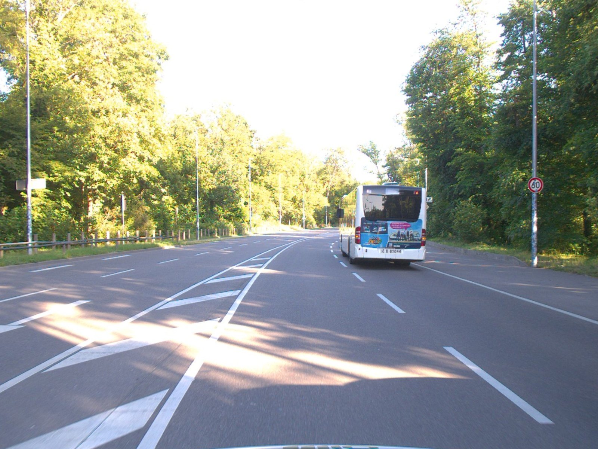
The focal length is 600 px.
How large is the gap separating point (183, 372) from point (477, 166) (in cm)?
3904

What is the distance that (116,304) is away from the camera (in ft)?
39.2

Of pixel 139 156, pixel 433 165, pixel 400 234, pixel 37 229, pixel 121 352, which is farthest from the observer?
pixel 433 165

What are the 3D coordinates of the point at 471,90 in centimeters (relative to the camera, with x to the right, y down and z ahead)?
(1226, -908, 4283)

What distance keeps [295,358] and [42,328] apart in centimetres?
428

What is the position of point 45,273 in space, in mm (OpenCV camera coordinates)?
(-8168, 1500, 19423)

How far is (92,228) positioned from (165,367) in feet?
105

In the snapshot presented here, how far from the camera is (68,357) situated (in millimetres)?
7115

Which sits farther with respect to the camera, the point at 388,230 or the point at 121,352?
the point at 388,230

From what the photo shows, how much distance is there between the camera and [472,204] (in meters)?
39.2

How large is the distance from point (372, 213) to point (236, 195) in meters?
58.9

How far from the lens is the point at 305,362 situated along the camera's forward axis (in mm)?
6932

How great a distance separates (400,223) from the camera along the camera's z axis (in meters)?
20.7

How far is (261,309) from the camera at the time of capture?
1121 centimetres

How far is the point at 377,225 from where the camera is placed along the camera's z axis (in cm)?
2067

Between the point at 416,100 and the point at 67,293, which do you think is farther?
the point at 416,100

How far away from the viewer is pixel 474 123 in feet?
144

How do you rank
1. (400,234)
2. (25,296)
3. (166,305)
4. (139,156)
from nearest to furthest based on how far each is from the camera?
1. (166,305)
2. (25,296)
3. (400,234)
4. (139,156)

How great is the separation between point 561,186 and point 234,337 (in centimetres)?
2459

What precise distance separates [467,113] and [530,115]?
15660mm

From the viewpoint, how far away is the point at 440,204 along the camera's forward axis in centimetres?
4999

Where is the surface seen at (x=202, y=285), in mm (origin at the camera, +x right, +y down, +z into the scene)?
(-2508, 1510, 15723)

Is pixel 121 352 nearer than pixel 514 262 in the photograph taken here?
Yes
